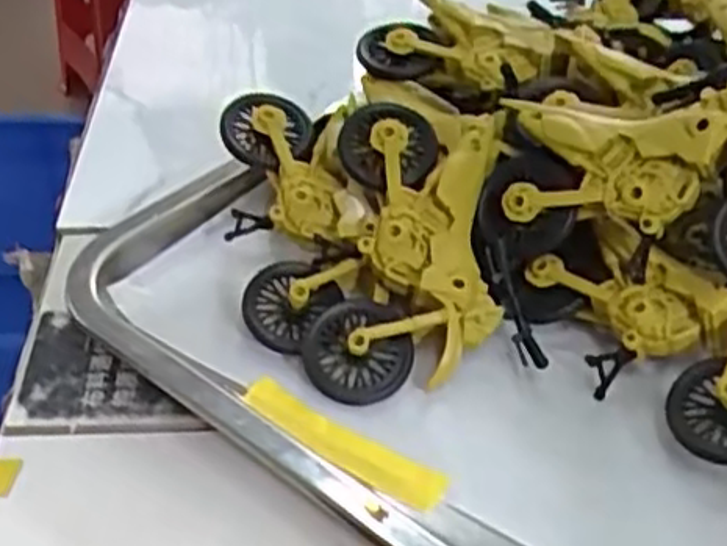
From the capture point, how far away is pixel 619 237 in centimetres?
34.6

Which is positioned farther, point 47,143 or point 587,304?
point 47,143

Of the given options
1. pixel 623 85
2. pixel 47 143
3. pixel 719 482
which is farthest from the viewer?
pixel 47 143

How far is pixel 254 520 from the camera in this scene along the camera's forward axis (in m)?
0.30

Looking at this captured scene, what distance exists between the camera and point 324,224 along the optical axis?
36.8 cm

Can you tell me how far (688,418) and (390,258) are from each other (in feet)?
0.37

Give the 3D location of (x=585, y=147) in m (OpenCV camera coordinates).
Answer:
(0.077, -0.043, 0.336)

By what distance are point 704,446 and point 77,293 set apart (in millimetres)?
219

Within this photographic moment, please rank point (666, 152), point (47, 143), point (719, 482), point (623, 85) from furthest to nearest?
point (47, 143) → point (623, 85) → point (666, 152) → point (719, 482)

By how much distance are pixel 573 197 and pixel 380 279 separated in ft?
0.24

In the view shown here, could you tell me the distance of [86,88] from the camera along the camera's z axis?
1.72 meters

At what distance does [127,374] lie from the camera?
342 millimetres

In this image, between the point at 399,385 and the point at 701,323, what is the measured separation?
0.338ft

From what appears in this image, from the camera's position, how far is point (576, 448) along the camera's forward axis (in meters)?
0.32

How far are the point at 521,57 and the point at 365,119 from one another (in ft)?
0.25

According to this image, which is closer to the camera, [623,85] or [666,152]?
[666,152]

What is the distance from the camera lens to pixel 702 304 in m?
0.32

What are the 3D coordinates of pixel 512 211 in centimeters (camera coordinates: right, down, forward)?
(5.4, -2.2, 34.9)

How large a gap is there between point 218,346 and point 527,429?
0.11 metres

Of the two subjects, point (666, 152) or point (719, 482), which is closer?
point (719, 482)

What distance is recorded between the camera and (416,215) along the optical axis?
1.143 feet

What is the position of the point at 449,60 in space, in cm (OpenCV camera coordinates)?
(3.6, -8.9, 40.3)

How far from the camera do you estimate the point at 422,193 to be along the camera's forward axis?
1.152 ft
